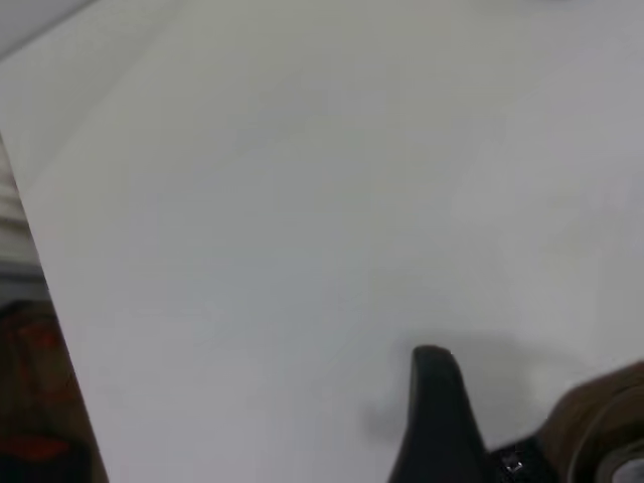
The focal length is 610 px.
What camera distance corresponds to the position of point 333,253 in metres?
0.61

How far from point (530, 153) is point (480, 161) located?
45 mm

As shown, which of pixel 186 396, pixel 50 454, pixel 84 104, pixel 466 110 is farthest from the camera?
pixel 50 454

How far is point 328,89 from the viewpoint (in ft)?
2.05

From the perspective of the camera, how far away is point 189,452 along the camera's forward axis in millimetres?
627

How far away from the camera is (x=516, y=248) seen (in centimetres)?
56.5

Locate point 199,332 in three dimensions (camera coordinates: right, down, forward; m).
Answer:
(-0.133, 0.086, 0.636)

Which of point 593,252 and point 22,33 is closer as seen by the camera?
point 593,252

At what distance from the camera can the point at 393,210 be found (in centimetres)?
59.6

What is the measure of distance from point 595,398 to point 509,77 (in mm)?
299

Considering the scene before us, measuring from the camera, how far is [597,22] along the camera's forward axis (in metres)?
0.56

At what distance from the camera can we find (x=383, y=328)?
23.18 inches

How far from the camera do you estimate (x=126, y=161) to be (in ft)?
2.22

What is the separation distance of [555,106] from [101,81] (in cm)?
48.1

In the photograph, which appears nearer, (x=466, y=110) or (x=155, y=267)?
(x=466, y=110)

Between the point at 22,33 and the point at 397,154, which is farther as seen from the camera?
the point at 22,33

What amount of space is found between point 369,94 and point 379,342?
24.5cm

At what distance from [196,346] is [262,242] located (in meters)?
0.13

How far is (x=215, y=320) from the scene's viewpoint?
63.3 cm

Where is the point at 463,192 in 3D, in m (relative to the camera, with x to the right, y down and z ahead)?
(0.127, -0.053, 0.581)

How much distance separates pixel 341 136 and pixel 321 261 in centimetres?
12.7

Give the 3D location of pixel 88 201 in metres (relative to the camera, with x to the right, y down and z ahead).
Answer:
(-0.265, -0.052, 0.684)

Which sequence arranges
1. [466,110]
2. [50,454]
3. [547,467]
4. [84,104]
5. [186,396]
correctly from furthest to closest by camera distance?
[50,454], [84,104], [186,396], [466,110], [547,467]
